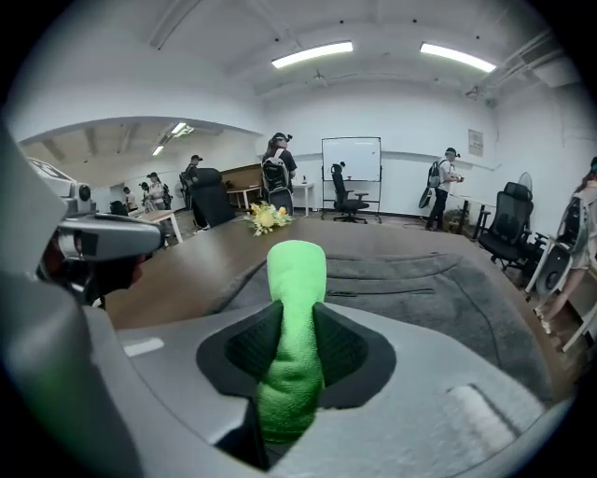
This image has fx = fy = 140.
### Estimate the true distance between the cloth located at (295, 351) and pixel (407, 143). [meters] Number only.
3.6

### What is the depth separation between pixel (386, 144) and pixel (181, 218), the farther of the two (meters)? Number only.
1.7

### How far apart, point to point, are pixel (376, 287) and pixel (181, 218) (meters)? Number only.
5.6

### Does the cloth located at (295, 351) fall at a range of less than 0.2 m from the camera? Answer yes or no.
Yes

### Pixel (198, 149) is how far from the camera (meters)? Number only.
4.3

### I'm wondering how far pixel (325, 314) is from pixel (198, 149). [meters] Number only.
6.6

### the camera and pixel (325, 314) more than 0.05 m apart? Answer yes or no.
Yes

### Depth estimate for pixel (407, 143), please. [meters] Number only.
2.1

